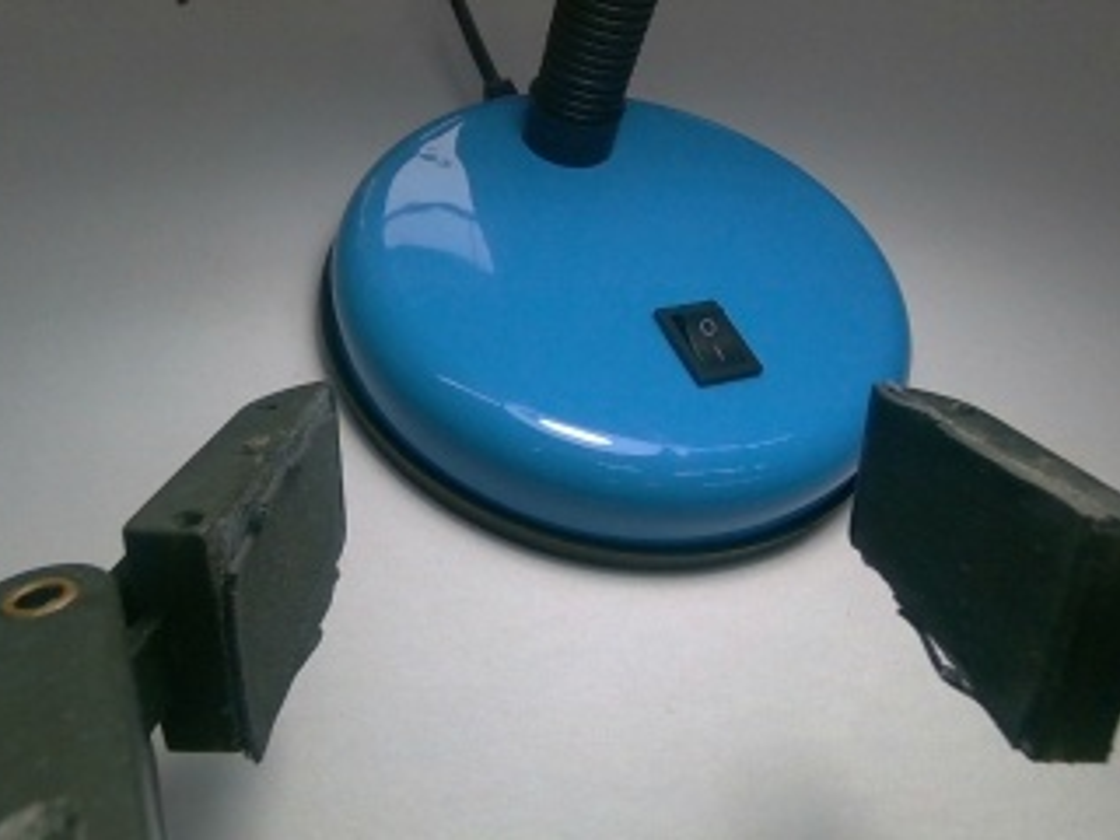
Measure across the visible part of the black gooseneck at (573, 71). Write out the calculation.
True span ~ 2.0 cm
Endpoints: (545, 63), (625, 87)
Span in pixels = sqrt((625 - 545)**2 + (87 - 63)**2) = 84 px
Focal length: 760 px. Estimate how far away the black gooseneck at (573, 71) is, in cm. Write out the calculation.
Distance from the camera = focal length * true span / span in pixels = 760 * 2.0 / 84 = 18.1 cm
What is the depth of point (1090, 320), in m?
0.226
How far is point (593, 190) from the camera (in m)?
0.187
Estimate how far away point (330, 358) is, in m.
0.173
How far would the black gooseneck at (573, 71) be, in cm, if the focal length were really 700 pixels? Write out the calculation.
Distance from the camera = focal length * true span / span in pixels = 700 * 2.0 / 84 = 16.7 cm
